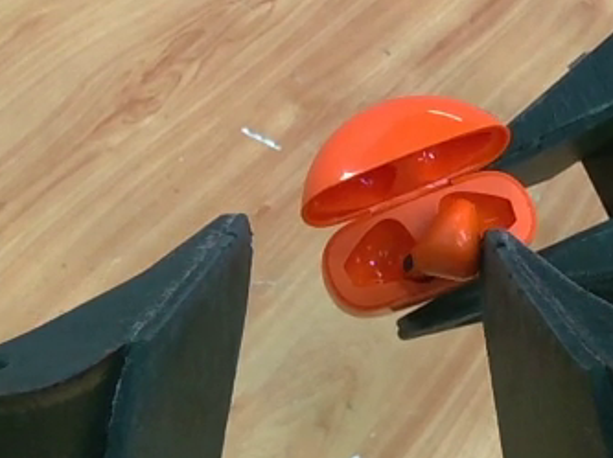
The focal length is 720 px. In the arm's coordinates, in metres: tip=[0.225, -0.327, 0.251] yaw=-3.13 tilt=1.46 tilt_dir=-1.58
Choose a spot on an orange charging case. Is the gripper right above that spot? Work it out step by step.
Orange charging case: pixel (381, 175)
Where the gripper would land: (291, 454)
Offset right in the image ~ 0.003 m
Offset up in the image ~ 0.014 m
Image right, in the arm's axes = (cos(yaw), sin(yaw)) = (cos(-3.13), sin(-3.13)) = (-1.000, -0.012)
Image up, in the arm's axes = (-sin(yaw), cos(yaw)) = (0.012, -1.000)
Move = offset right * image right + offset up * image up = 0.003 * (-1.000, -0.012) + 0.014 * (0.012, -1.000) = (-0.003, -0.014) m
Target = tip + move = (0.225, -0.327) + (-0.003, -0.014) = (0.222, -0.341) m
Distance to move = sqrt((-0.003)**2 + (-0.014)**2) = 0.014 m
Lined up (within 0.02 m)? 0.014 < 0.02, so yes
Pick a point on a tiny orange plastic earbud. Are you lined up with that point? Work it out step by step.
Tiny orange plastic earbud: pixel (448, 252)
Where the gripper would land: (291, 454)
Offset right in the image ~ 0.019 m
Offset up in the image ~ -0.001 m
Image right, in the arm's axes = (cos(yaw), sin(yaw)) = (cos(-3.13), sin(-3.13)) = (-1.000, -0.012)
Image up, in the arm's axes = (-sin(yaw), cos(yaw)) = (0.012, -1.000)
Move = offset right * image right + offset up * image up = 0.019 * (-1.000, -0.012) + (-0.001) * (0.012, -1.000) = (-0.019, 0.001) m
Target = tip + move = (0.225, -0.327) + (-0.019, 0.001) = (0.206, -0.326) m
Distance to move = sqrt((-0.019)**2 + 0.001**2) = 0.019 m
Lined up (within 0.02 m)? 0.019 < 0.02, so yes
